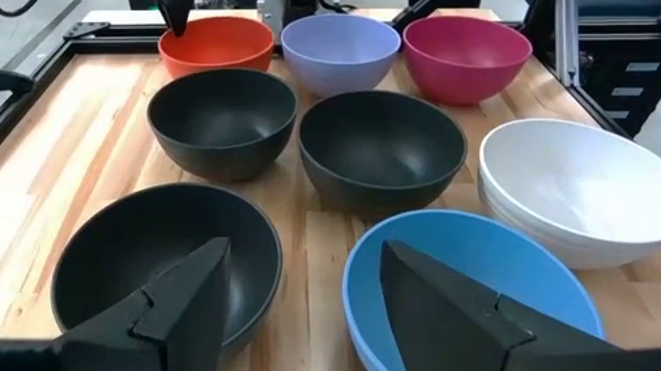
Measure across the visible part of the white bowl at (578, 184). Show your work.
Physical size ≈ 14.9 cm
Edge pixels: (495, 128), (660, 244)
Size in the image = √((660 - 495)² + (244 - 128)²) = 202 px
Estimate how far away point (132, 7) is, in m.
2.103
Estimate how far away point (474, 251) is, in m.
0.311
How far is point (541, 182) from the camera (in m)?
0.399
